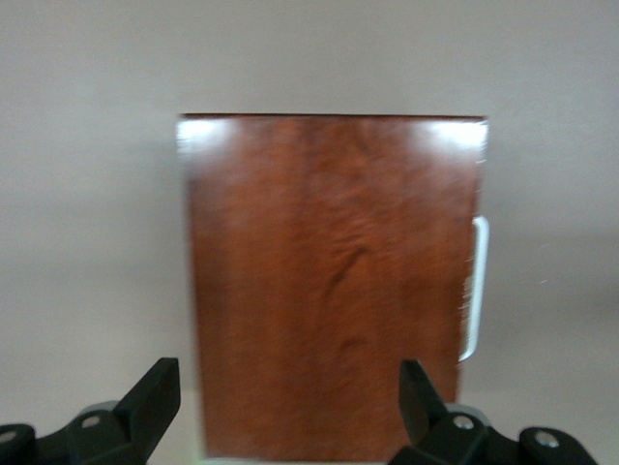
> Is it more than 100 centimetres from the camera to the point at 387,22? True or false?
false
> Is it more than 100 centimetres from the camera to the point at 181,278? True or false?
false
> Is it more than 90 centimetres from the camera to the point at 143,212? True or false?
false
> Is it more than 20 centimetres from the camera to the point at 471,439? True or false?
false
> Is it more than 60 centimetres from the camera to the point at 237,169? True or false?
false
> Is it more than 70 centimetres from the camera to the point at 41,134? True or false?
false
